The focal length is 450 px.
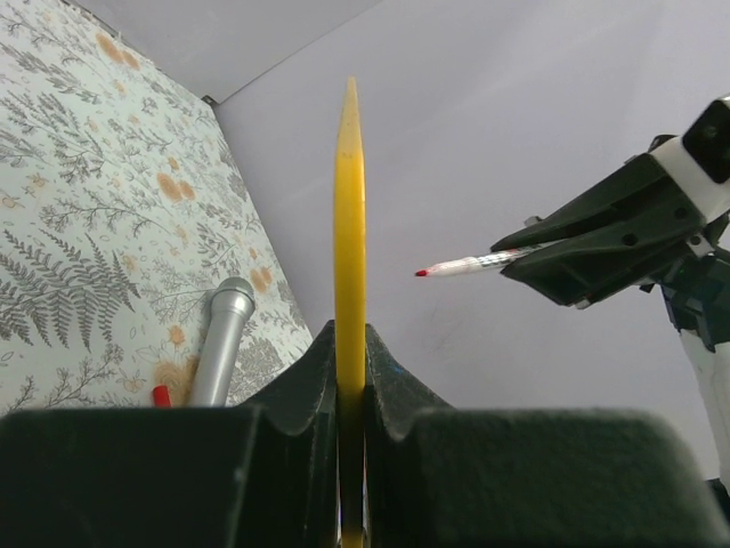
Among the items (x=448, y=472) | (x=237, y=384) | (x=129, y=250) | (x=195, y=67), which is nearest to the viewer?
(x=448, y=472)

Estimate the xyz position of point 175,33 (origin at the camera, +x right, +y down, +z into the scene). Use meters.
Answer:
(-0.279, -0.376, 0.682)

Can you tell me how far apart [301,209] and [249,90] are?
26.0 centimetres

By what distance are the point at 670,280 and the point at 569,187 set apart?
0.37 m

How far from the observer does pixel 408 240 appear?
0.76 m

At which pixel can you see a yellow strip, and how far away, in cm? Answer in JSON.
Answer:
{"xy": [350, 228], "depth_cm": 8.3}

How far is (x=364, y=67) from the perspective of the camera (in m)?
0.80

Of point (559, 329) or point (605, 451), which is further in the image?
point (559, 329)

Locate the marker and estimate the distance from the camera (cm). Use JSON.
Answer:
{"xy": [473, 266], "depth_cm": 25.6}

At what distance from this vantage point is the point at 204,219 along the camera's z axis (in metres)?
0.59

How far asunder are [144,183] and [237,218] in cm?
20.3

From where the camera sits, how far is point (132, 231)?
0.44 metres

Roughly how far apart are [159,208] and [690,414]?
77.8 centimetres

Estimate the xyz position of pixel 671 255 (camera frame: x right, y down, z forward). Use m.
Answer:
(0.204, -0.015, 0.286)

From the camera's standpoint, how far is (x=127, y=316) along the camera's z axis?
0.38m

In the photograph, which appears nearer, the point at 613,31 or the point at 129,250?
the point at 129,250

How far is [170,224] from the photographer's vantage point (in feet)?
1.67

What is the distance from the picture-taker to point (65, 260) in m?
0.34

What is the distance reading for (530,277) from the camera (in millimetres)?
284
